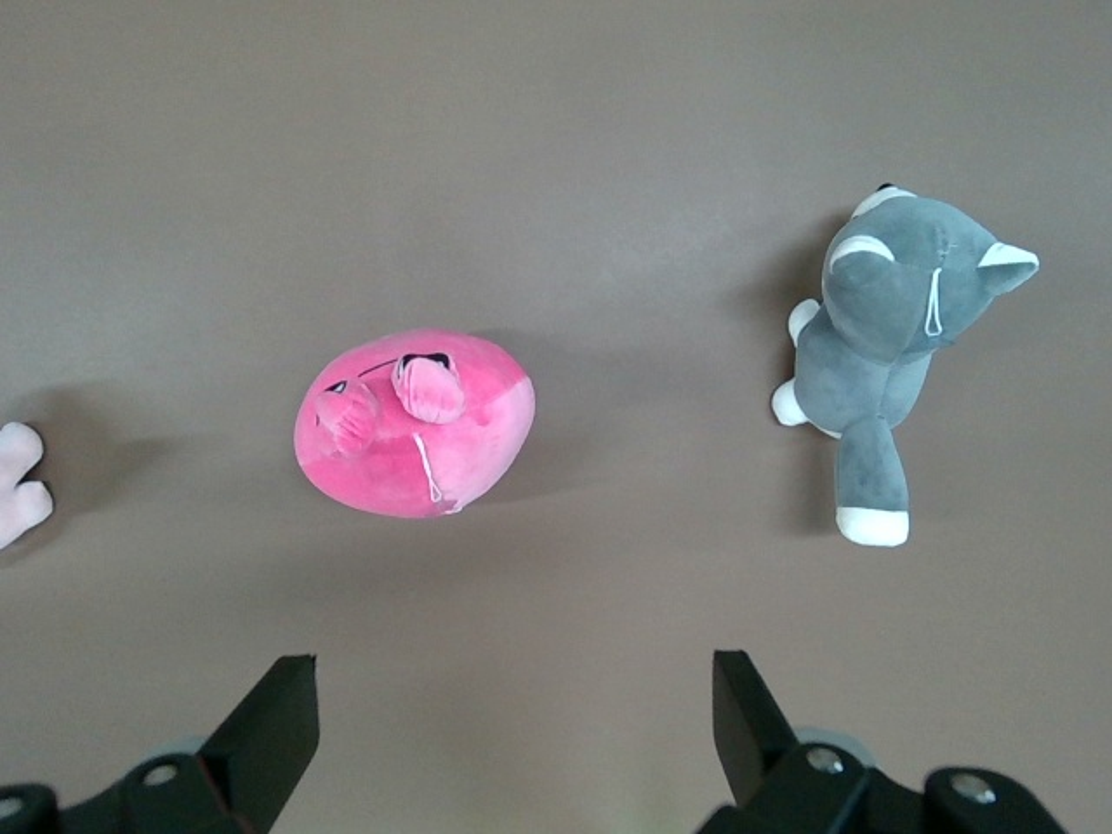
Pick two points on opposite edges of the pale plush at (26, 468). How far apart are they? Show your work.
Real size ≈ 9.5 cm
Edges: (26, 424), (26, 530)
Size in pixels = 530 - 424 = 106 px
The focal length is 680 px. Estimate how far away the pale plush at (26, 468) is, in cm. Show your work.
Distance = focal length · real size / size in pixels = 680 · 9.5 / 106 = 60.9 cm
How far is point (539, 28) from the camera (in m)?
0.57
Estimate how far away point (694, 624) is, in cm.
64.1
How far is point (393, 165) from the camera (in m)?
0.58
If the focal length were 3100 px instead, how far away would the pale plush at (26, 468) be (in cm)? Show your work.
Distance = focal length · real size / size in pixels = 3100 · 9.5 / 106 = 277.8 cm
